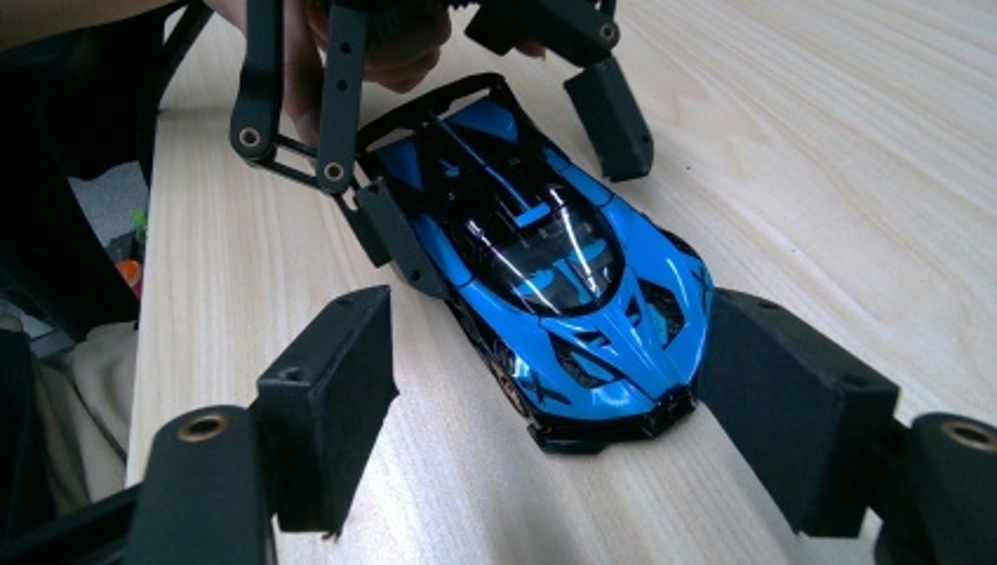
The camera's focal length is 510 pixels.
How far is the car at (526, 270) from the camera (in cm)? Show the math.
Physical size: about 6.3 cm
Edge pixels: (457, 316), (626, 205)
Apparent size = sqrt((626 - 457)^2 + (316 - 205)^2) = 202 px
Distance = focal length * physical size / apparent size = 510 * 6.3 / 202 = 15.9 cm
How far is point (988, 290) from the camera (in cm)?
15.1
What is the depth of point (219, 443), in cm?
6.0
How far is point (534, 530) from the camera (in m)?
0.130
